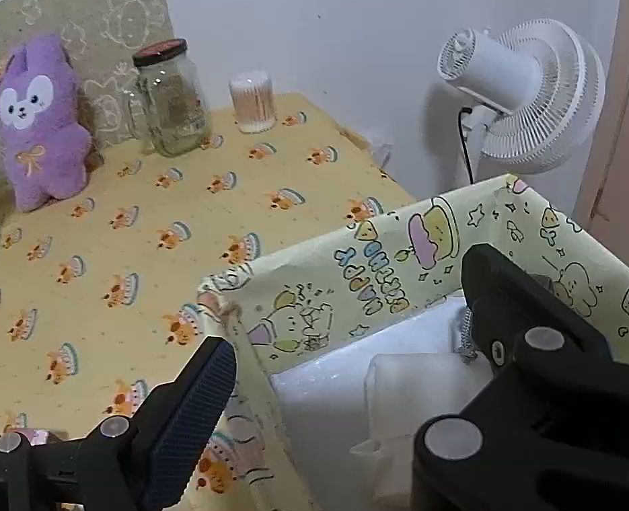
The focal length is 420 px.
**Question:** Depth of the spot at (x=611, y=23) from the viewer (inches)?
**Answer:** The spot at (x=611, y=23) sits about 29.5 in away.

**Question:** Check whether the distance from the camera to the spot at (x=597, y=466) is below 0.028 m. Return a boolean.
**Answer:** False

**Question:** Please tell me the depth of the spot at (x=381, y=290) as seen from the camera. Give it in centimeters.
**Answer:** I'd say 23.6 cm.

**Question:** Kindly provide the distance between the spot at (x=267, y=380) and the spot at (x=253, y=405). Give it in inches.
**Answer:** Somewhere around 2.9 in.

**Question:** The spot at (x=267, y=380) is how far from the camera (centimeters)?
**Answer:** I'd say 23.7 cm.

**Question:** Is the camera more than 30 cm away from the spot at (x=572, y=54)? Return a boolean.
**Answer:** True

